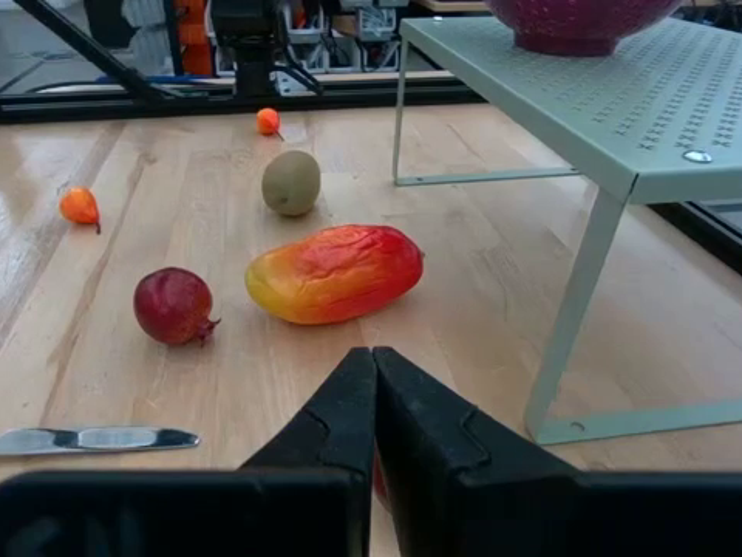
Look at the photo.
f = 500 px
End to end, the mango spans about five inches.
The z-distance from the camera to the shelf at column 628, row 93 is ten inches.
